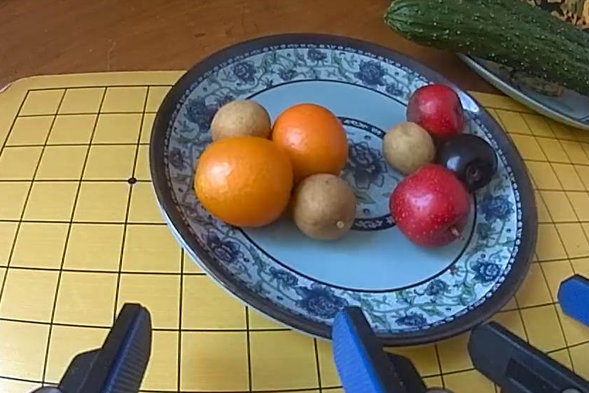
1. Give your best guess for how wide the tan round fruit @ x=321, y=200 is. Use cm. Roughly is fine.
2
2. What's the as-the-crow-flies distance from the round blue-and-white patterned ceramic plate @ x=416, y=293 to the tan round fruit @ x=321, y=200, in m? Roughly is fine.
0.05
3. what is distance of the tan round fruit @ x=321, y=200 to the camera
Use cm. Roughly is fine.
15
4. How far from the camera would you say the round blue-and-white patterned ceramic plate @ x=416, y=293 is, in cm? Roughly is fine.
15
